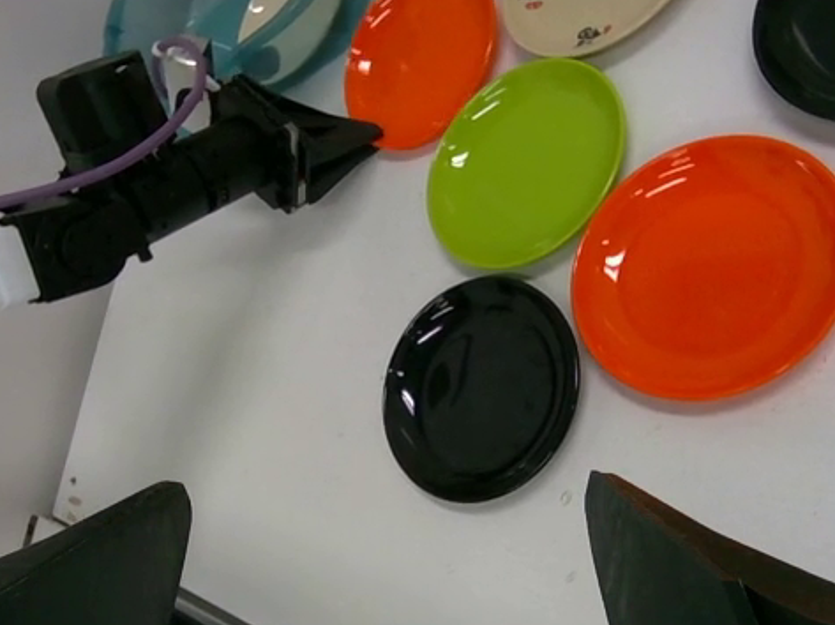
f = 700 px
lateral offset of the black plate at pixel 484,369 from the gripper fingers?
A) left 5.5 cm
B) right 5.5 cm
B)
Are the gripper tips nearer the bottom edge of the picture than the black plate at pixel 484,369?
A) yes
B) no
A)
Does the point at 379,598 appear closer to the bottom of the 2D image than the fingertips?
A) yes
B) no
A)
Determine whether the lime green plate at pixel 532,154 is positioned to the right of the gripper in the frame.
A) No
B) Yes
B)
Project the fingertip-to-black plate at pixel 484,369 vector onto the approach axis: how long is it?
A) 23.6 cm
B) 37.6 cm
A)
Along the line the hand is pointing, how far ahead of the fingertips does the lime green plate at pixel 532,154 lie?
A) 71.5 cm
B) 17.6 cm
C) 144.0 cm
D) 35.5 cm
D)
